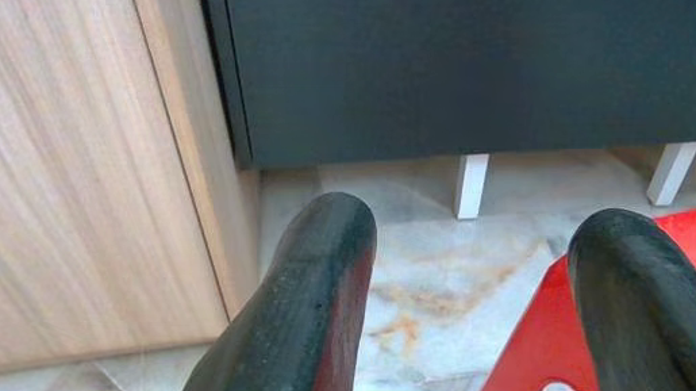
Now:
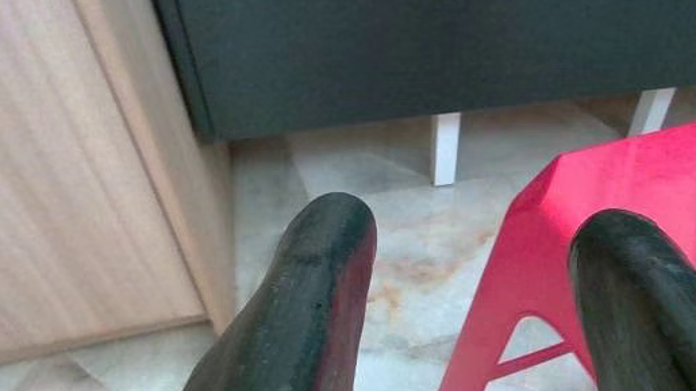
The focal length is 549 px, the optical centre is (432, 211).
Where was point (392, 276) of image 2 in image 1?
[412, 308]
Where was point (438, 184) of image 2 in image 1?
[461, 217]
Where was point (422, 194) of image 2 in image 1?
[445, 226]
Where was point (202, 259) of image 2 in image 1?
[233, 283]
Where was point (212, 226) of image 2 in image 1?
[244, 249]
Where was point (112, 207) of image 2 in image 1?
[156, 232]
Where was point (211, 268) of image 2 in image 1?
[240, 291]
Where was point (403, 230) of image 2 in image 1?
[424, 262]
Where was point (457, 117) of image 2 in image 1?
[486, 155]
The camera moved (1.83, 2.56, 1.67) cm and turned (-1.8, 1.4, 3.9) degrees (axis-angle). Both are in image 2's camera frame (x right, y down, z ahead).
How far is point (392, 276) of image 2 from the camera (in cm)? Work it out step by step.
Match in image 1: (412, 308)
Lens distortion: small
Corrected for the turn = (412, 308) rotated by (1.8, -1.4, -3.9) degrees = (405, 292)
Shift in y = 292 - 276 = 16 px
Pixels from centre = 292 - 211 = 81 px
Depth = (focal length * move down - pixels from centre * move ahead) / shift = (549 * 2.56 - 81 * 1.67) / 16 = (1405.44 - 135.27) / 16 = 1270.17 / 16 = 79.4 cm
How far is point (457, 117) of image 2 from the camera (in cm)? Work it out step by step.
Match in image 1: (486, 155)
Lens distortion: small
Corrected for the turn = (486, 155) rotated by (1.8, -1.4, -3.9) degrees = (468, 135)
Shift in y = 135 - 117 = 18 px
Pixels from centre = 135 - 211 = -76 px
Depth = (focal length * move down - pixels from centre * move ahead) / shift = (549 * 2.56 - (-76) * 1.67) / 18 = (1405.44 - (-126.92)) / 18 = 1532.36 / 18 = 85.1 cm
